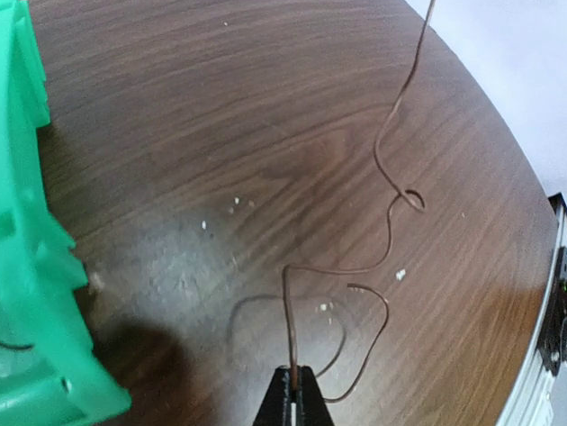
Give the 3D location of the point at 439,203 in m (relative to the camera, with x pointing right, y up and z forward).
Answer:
(0.126, 0.009, 0.223)

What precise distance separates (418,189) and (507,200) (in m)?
0.163

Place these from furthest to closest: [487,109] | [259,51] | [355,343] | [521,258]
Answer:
1. [487,109]
2. [521,258]
3. [259,51]
4. [355,343]

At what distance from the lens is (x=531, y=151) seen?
39.1 centimetres

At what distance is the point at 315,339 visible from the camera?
0.484 feet

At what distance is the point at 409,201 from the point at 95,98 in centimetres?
21.8

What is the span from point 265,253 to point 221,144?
0.065 m

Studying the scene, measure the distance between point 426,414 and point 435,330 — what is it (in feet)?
0.195

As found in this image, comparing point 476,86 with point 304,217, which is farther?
point 476,86

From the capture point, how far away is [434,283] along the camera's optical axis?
19.2 cm

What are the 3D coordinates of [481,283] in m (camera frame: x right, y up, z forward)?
(0.167, -0.058, 0.215)

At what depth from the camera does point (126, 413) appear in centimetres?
10.1

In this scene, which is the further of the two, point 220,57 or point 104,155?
point 220,57

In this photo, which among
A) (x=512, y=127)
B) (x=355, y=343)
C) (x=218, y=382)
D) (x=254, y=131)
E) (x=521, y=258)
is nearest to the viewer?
(x=218, y=382)

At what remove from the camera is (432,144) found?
24.8 centimetres

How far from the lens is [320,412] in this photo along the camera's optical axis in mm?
62

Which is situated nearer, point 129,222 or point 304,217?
point 129,222

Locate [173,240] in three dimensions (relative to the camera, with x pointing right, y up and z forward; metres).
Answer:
(-0.053, -0.013, 0.138)

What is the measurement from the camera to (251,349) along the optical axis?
134 mm

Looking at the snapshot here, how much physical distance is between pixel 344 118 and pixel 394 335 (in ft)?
0.498

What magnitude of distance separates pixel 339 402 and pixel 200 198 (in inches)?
5.14

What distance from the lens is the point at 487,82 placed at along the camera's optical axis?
389 millimetres

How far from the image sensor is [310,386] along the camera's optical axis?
0.075 m
